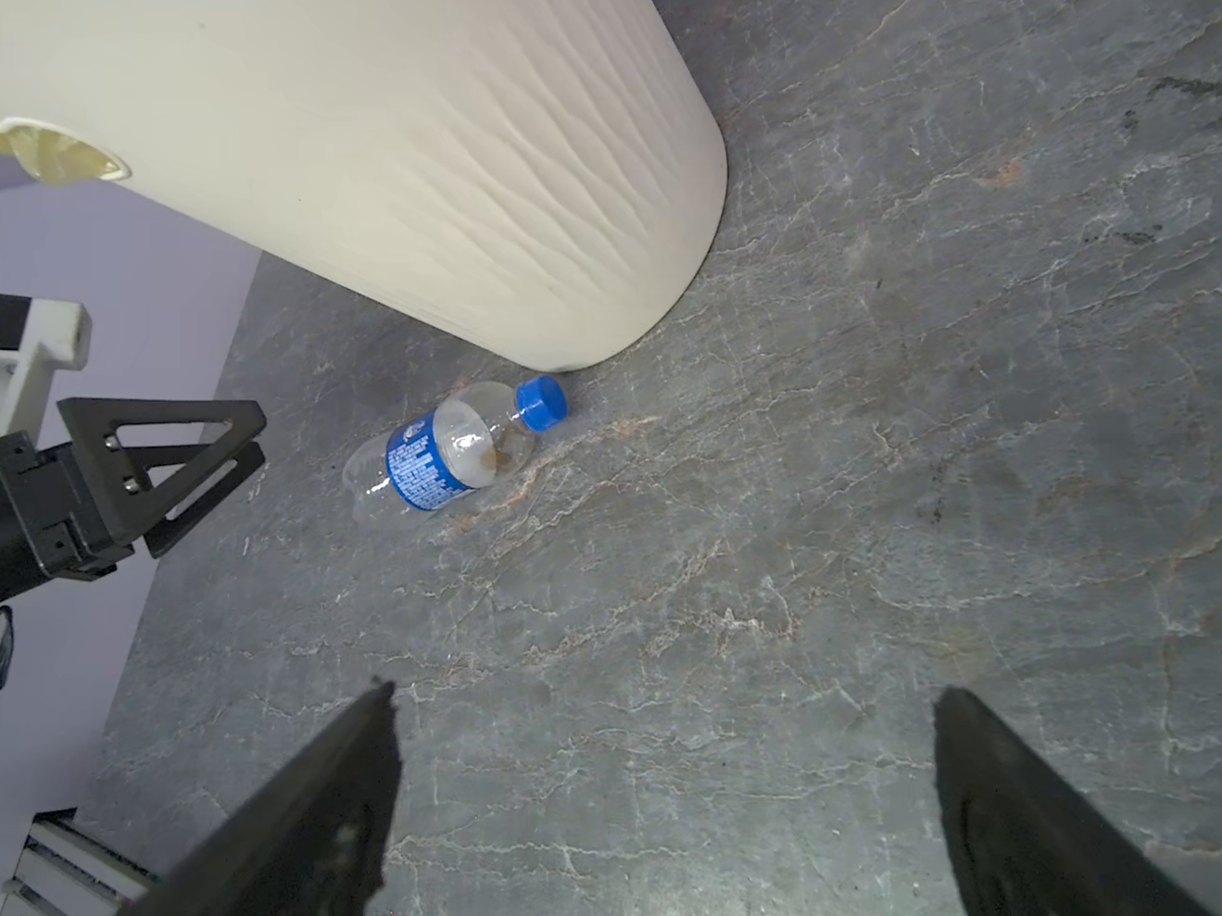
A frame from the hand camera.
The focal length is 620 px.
the blue-capped bottle maximum length (cm): 15.6
camera depth of the blue-capped bottle (cm): 38.3
the blue-capped bottle grasp width (cm): 5.3
